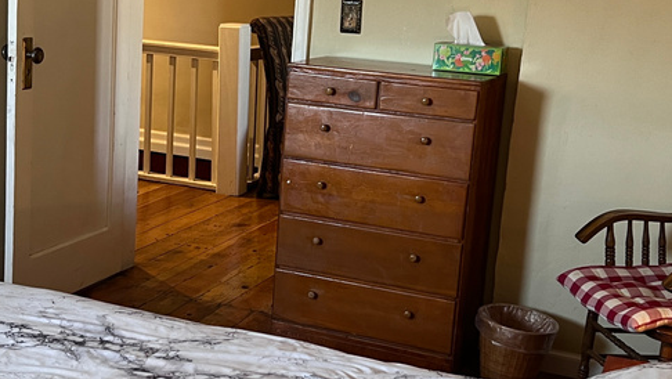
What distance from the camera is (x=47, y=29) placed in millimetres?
3561

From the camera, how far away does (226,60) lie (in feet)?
18.6

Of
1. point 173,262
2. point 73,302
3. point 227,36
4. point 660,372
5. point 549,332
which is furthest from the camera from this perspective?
point 227,36

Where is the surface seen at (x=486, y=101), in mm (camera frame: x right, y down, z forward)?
(465, -275, 3189)

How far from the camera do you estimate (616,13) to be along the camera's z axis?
130 inches

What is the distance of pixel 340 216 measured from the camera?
3340 mm

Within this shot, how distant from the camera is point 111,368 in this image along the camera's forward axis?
5.99 ft

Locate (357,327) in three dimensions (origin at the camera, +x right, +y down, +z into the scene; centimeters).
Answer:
(7, 46, 339)

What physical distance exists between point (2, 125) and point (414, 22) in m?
1.58

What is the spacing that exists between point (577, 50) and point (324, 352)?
1728 mm

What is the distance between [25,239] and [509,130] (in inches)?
69.9

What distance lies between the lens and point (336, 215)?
11.0 ft

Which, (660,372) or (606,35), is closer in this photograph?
(660,372)

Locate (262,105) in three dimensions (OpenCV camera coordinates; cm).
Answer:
(-44, -50, 596)

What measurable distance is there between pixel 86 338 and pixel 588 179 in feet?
6.54

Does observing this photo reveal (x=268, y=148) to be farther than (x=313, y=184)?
Yes

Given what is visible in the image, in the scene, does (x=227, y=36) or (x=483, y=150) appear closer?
(x=483, y=150)

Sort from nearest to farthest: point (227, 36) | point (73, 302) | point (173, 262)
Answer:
point (73, 302) → point (173, 262) → point (227, 36)

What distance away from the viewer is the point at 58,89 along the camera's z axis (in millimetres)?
3690

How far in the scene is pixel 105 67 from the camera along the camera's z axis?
399 centimetres

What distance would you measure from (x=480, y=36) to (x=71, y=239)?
5.80 feet

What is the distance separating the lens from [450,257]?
325cm

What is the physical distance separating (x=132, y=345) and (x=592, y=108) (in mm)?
1960
